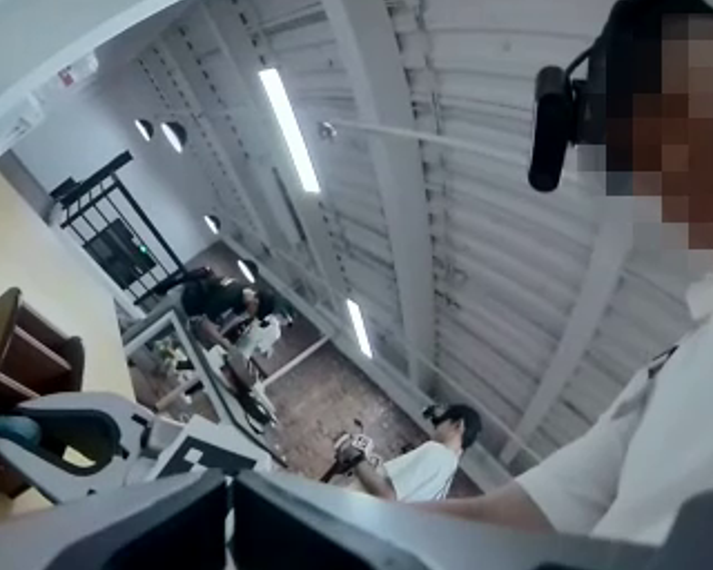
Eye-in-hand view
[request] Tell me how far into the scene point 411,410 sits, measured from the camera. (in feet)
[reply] 14.7 ft
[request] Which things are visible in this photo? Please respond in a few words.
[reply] People, ceiling lights, beams, gripper jaws, black rack.
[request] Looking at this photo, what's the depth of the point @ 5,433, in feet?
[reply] 0.5 ft
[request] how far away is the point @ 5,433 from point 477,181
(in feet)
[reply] 8.6 ft
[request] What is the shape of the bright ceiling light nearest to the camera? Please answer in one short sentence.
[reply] It is a long, narrow rectangle.
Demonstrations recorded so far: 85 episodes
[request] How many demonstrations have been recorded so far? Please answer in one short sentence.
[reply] So far, 85 episodes have been recorded.
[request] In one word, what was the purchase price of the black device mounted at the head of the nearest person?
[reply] Unknown
